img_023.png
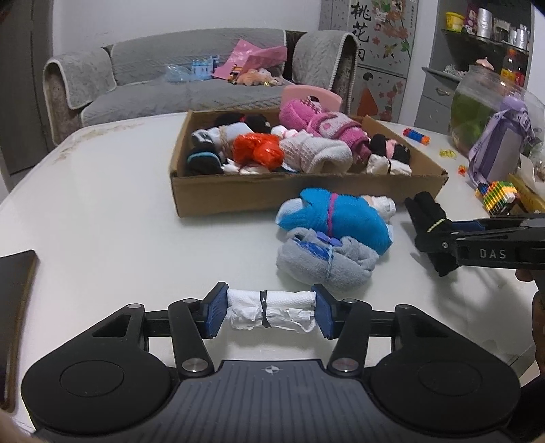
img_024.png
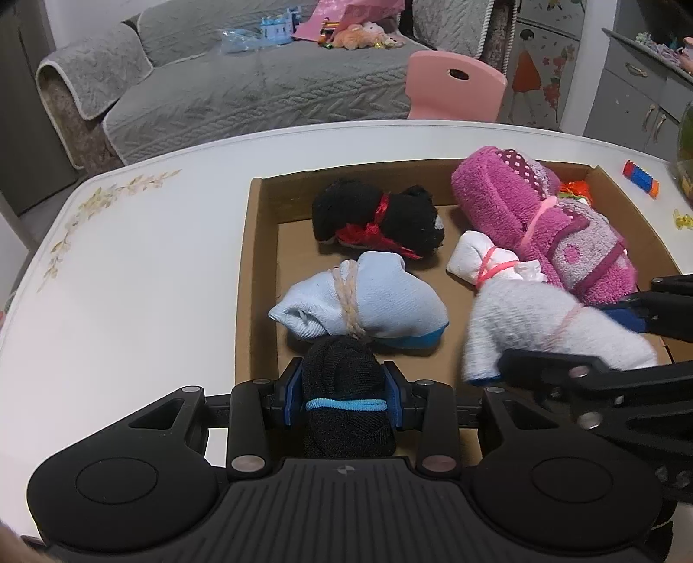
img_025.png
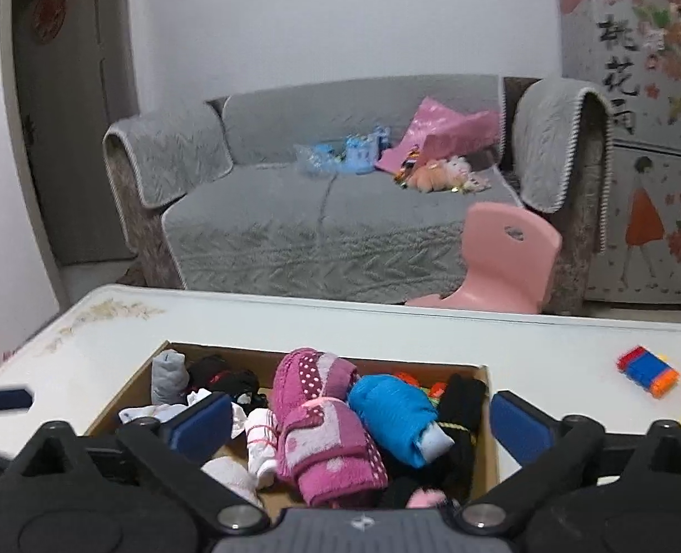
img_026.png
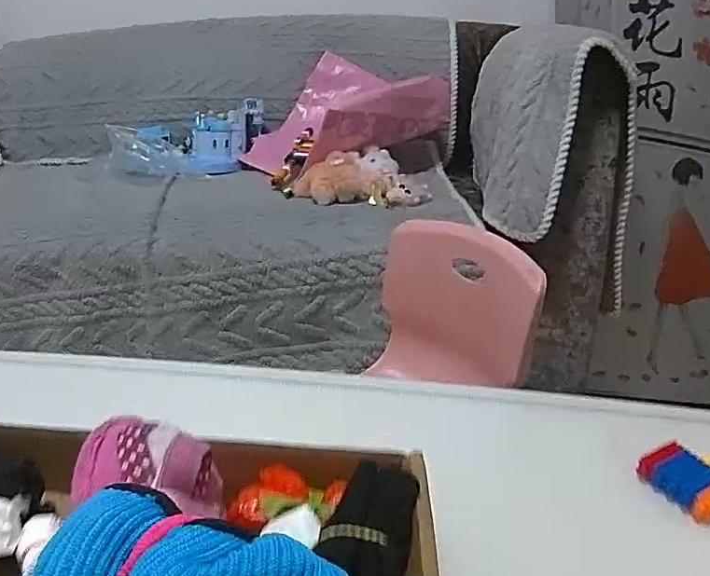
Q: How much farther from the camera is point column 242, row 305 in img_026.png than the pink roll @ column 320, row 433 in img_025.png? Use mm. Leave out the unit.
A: 888
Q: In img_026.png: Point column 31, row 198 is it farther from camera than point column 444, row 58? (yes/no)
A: no
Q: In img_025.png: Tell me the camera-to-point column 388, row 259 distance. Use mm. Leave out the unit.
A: 1141
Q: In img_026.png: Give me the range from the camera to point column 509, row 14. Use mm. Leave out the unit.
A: 1635
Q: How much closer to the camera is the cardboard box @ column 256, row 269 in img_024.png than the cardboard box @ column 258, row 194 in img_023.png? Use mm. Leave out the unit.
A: 56
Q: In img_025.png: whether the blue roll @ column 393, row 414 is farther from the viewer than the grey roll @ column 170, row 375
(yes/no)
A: no
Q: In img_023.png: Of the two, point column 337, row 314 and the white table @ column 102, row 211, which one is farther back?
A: white table @ column 102, row 211
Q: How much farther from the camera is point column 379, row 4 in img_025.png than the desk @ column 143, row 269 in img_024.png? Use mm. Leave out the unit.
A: 1200
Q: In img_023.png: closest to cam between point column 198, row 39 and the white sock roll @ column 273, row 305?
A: white sock roll @ column 273, row 305
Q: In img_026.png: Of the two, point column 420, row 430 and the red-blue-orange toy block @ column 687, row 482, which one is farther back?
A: point column 420, row 430
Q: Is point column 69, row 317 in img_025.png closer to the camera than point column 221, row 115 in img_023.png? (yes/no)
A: no
